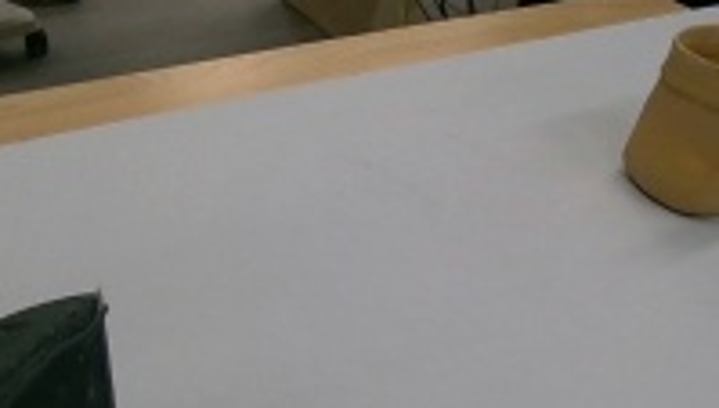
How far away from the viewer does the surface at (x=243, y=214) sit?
Somewhere near 37.6 cm.

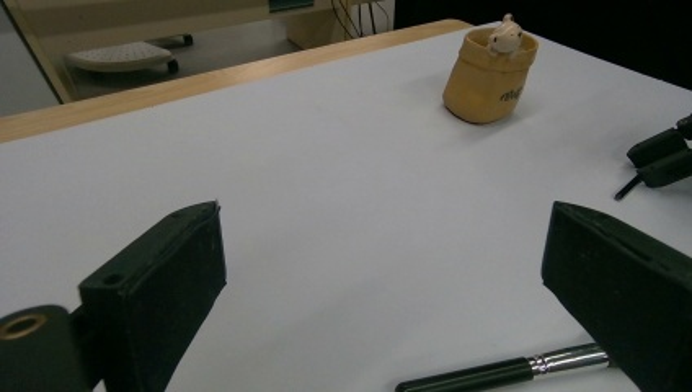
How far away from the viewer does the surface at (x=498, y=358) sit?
Somewhere near 20.0 cm.

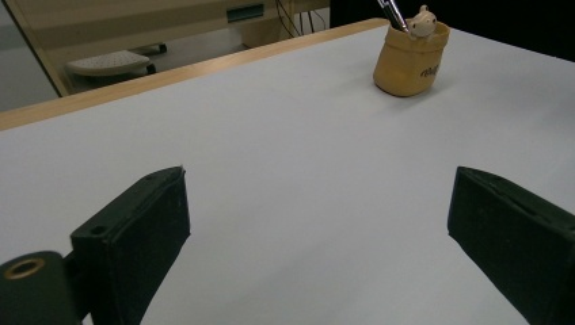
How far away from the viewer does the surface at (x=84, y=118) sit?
Somewhere near 34.7 cm.

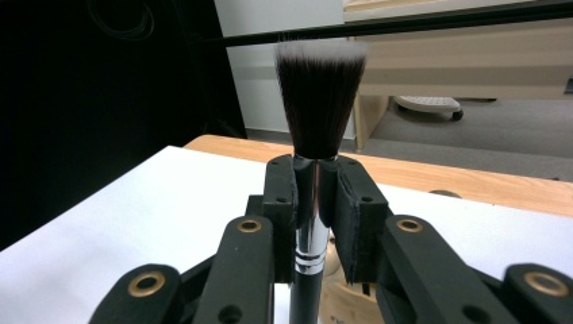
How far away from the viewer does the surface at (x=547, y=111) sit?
Somewhere near 163.1 cm.

